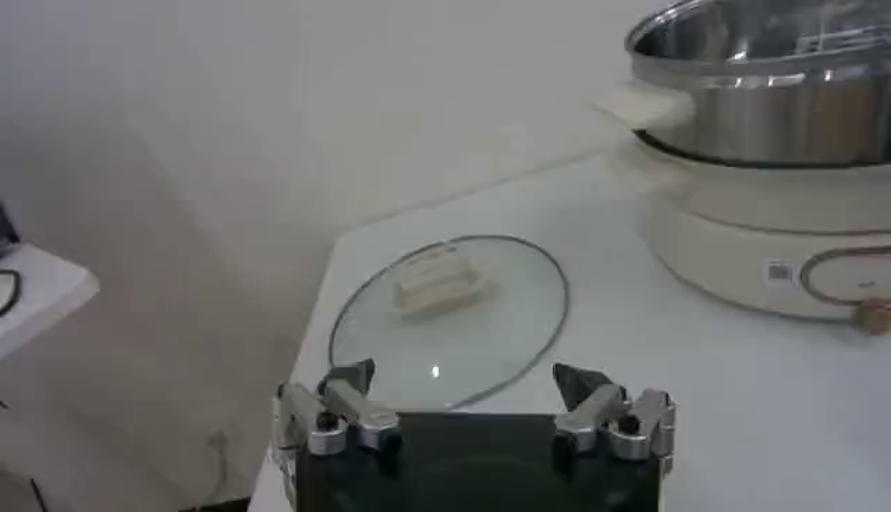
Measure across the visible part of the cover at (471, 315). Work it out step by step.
Real size ≈ 28.1 cm
Opposite edges: (329, 366), (565, 282)
Size in the image = √((565 − 329)² + (366 − 282)²) = 251 px
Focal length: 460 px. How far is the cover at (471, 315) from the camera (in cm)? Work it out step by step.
Depth = focal length × real size ÷ size in the image = 460 × 28.1 ÷ 251 = 51.5 cm
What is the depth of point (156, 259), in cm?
85.7
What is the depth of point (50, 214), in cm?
80.8
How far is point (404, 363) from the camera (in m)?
0.49
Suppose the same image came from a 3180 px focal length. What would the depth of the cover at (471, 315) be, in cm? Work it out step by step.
Depth = focal length × real size ÷ size in the image = 3180 × 28.1 ÷ 251 = 356.0 cm
